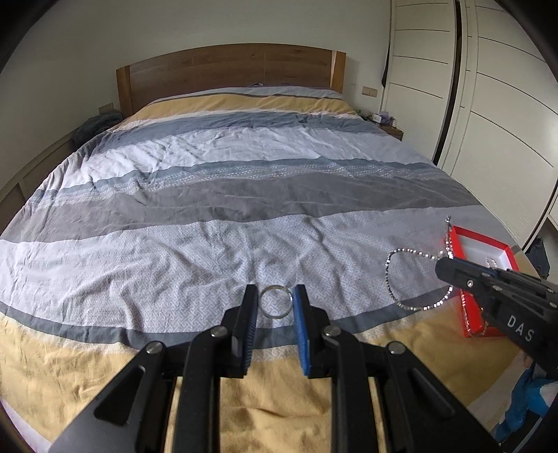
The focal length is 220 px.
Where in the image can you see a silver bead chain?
(387, 279)

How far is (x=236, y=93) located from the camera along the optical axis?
111.1 cm

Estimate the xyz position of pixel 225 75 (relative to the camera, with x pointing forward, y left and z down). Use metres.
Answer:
(1.235, 0.377, -1.181)

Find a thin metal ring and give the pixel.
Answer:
[275,301]

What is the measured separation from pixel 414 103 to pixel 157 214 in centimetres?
189.2

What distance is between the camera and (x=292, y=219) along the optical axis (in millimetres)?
342

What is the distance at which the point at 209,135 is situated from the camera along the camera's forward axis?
2.255 feet

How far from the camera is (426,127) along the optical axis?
1183 millimetres

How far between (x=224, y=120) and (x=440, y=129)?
4.731 ft

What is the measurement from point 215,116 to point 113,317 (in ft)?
3.290

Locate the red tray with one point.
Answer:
(468,319)

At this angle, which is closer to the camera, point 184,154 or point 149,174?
point 149,174

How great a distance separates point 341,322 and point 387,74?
2.196 m

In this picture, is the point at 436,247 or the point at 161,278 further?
the point at 436,247

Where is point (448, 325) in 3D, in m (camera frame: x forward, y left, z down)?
(0.199, -0.233, 0.123)

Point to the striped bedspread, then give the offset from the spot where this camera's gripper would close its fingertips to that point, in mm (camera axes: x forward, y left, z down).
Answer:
[243,194], offset (261, 60, -108)

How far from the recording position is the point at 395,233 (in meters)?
0.322

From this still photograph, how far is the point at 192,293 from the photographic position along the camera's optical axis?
0.231 metres

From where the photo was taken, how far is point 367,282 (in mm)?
256

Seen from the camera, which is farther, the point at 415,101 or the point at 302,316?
the point at 415,101

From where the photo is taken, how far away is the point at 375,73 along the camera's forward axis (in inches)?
55.07
